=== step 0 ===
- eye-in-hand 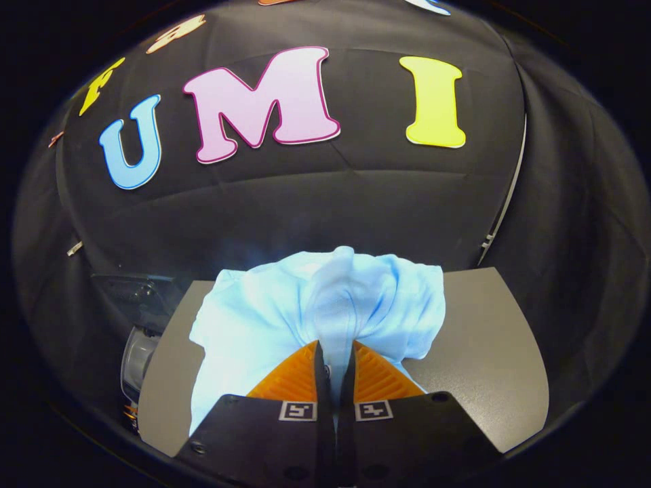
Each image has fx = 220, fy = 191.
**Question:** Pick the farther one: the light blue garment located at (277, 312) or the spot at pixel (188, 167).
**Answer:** the spot at pixel (188, 167)

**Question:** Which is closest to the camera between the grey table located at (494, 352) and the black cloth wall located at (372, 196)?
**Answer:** the grey table

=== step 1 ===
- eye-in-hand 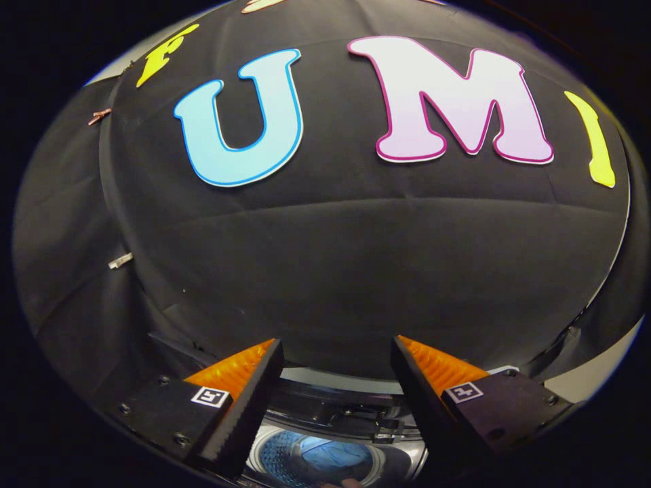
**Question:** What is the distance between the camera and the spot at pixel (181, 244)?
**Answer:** about 53.3 centimetres

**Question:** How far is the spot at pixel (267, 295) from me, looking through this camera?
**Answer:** about 54.0 centimetres

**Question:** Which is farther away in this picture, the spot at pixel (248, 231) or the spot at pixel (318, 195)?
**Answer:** the spot at pixel (248, 231)

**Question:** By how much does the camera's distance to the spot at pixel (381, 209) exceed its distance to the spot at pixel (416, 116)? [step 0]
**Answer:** about 15.8 centimetres

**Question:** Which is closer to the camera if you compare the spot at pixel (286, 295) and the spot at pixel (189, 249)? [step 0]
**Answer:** the spot at pixel (286, 295)

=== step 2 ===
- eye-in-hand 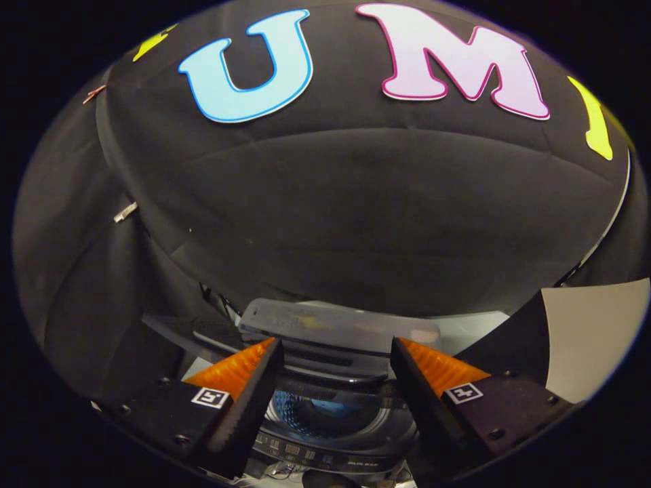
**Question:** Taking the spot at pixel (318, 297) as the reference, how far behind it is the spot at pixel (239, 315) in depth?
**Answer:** about 22.0 centimetres

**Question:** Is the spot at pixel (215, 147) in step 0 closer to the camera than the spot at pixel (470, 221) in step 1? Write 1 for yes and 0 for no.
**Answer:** 0

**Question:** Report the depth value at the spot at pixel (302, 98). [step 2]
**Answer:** about 32.8 centimetres

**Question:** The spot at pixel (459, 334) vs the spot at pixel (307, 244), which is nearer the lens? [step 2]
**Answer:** the spot at pixel (307, 244)

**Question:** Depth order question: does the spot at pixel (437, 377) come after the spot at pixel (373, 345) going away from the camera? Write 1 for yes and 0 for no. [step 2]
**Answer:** 0

